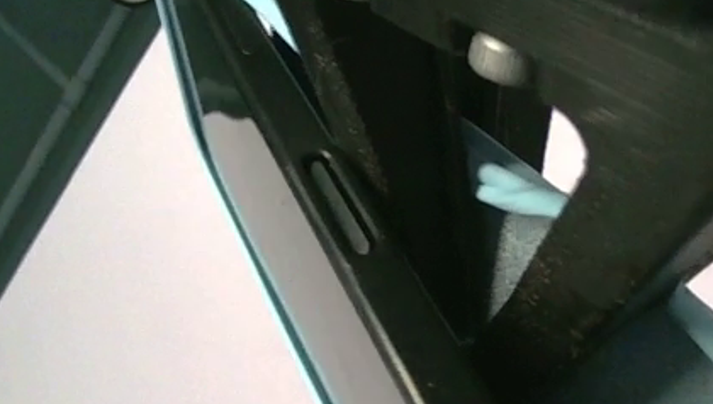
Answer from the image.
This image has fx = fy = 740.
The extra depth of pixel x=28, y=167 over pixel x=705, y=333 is 2271 millimeters.
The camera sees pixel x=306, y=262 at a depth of 106 millimeters.
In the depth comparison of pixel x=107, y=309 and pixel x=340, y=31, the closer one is pixel x=340, y=31.
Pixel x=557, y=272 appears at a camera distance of 74 millimeters.
